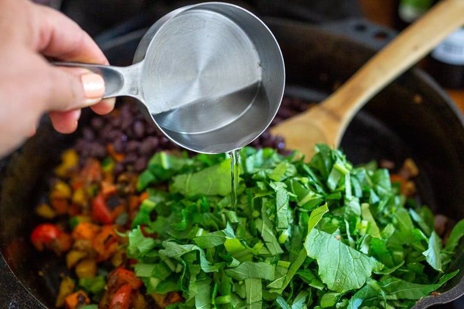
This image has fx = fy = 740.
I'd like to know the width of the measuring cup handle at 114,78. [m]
about 0.016m
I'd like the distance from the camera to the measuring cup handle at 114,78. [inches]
about 14.1in
